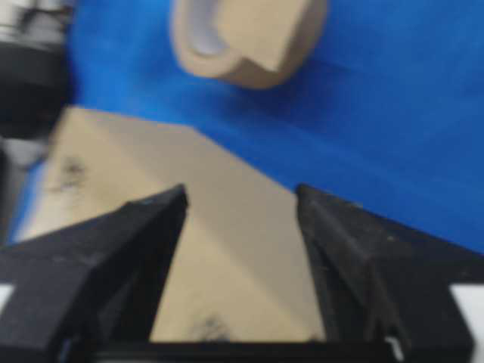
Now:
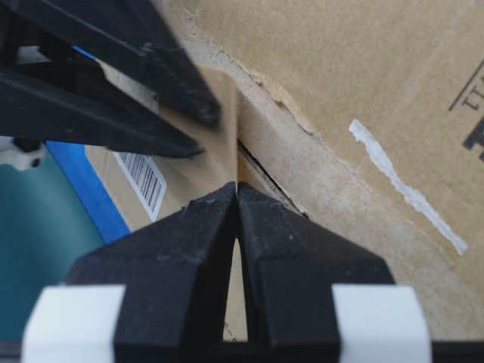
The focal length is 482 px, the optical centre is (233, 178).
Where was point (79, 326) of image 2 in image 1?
out of view
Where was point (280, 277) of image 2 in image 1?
on the gripper
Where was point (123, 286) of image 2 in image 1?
on the gripper
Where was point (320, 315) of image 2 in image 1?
on the gripper
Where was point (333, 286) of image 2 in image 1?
on the gripper
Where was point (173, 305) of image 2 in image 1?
on the gripper
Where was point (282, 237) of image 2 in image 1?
on the gripper
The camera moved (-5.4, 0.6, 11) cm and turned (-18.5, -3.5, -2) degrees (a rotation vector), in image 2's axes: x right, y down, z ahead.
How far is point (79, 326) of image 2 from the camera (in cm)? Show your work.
Match in image 1: out of view, so can't triangulate
Depth ≈ 6.2 cm
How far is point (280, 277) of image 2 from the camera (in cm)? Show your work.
Match in image 1: it moves with the camera, so can't triangulate
Depth ≈ 7.1 cm
